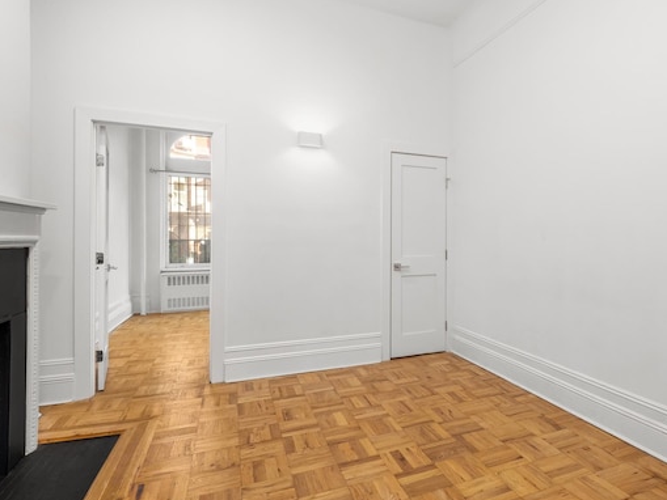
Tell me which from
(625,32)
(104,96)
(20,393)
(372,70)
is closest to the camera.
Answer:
(20,393)

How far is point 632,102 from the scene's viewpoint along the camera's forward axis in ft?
6.68

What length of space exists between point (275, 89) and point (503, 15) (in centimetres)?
202

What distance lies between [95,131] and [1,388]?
5.73 feet

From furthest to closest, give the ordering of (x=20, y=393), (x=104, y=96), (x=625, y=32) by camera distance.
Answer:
(x=104, y=96)
(x=625, y=32)
(x=20, y=393)

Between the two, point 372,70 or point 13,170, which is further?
point 372,70

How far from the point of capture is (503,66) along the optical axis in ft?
9.52

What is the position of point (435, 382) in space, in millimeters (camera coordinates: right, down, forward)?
(821, 1070, 2791)

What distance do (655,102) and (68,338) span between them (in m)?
3.99

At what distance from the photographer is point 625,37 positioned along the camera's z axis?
2.06 meters

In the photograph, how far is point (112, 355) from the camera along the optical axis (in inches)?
129

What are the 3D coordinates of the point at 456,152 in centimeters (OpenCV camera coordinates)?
(124, -99, 346)

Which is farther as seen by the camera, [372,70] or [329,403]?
[372,70]

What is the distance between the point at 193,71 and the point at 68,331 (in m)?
2.15

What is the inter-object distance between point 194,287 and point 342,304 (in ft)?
9.83

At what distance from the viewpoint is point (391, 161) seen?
3.25m

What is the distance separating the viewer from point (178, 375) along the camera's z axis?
2.86 meters

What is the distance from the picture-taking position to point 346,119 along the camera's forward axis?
3.10 meters

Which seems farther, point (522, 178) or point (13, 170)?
point (522, 178)

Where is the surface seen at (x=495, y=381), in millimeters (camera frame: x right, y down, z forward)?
(1327, 1076, 2844)

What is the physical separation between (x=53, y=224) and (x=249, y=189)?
4.56 feet

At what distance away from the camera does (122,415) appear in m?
2.21

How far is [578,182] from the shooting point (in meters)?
2.34
